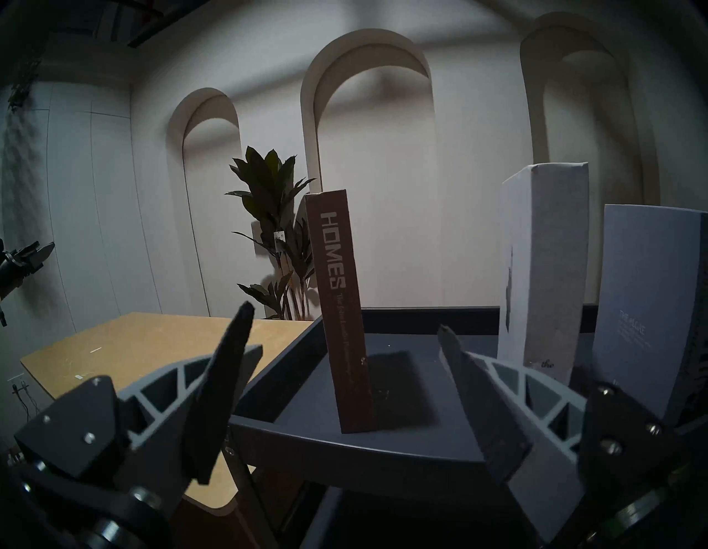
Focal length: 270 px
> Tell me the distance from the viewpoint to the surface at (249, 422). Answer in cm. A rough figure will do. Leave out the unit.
25
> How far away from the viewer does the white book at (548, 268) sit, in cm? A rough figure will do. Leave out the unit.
16
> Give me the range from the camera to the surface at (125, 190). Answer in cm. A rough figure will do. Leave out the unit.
202
